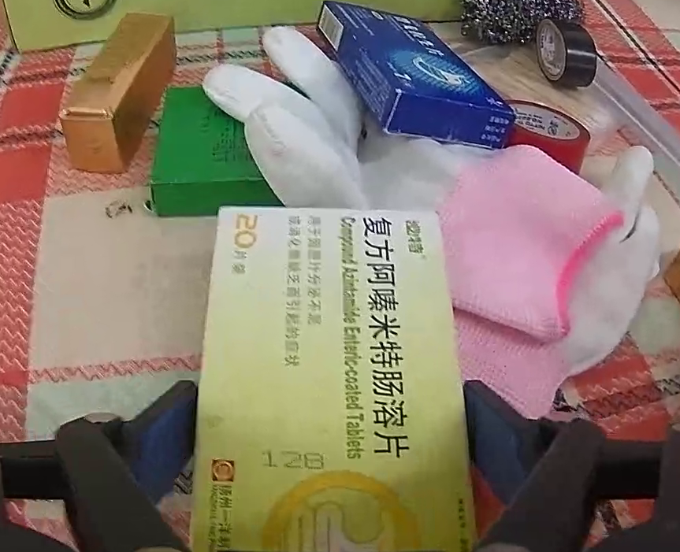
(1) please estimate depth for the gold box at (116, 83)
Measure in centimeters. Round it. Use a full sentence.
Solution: In this image, the depth of the gold box at (116, 83) is roughly 21 centimeters.
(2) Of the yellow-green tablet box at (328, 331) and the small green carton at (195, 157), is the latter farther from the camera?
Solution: Yes.
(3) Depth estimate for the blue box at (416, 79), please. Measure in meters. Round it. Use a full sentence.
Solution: The estimated depth of the blue box at (416, 79) from the camera is 0.22 meters.
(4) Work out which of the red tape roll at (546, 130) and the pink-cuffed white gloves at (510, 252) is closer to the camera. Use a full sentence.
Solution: From the camera's viewpoint, the closer of the red tape roll at (546, 130) and the pink-cuffed white gloves at (510, 252) is the pink-cuffed white gloves.
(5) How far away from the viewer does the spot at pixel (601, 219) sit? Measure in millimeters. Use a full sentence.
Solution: The camera is separated from the spot at pixel (601, 219) by 194 millimeters.
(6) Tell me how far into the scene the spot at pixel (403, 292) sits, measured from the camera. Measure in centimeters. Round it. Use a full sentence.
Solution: From the viewpoint of this photo, the spot at pixel (403, 292) is 15 centimeters away.
